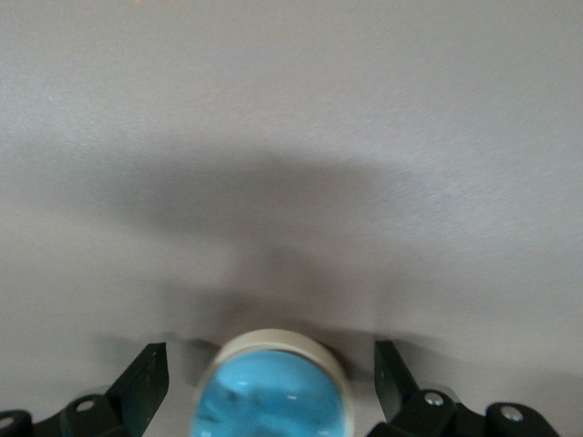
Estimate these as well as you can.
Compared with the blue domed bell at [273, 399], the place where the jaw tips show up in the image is higher.
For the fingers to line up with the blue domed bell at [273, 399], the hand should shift 0.4 cm right.
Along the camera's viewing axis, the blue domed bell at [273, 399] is 12.1 cm out.
